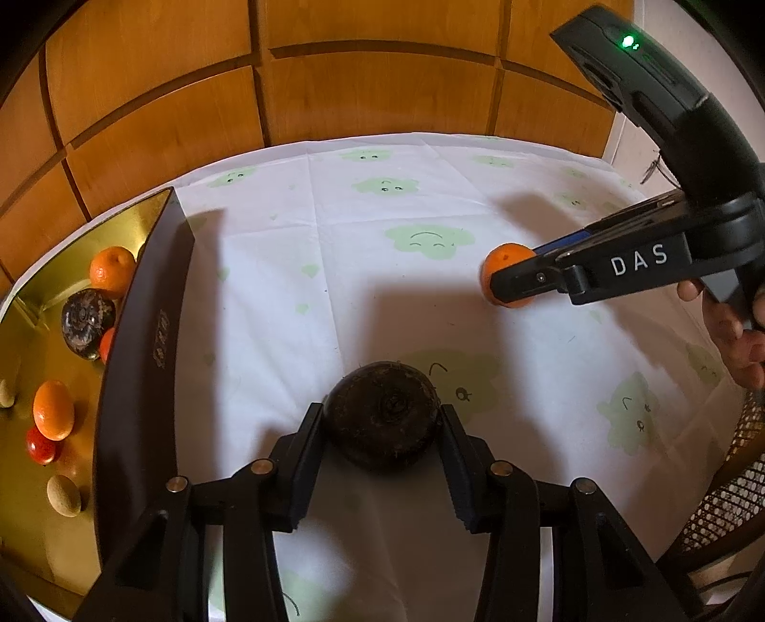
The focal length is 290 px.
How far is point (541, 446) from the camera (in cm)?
11.9
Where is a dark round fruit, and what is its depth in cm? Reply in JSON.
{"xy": [381, 413], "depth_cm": 10.4}
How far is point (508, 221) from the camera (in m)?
0.240
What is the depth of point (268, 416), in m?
0.126
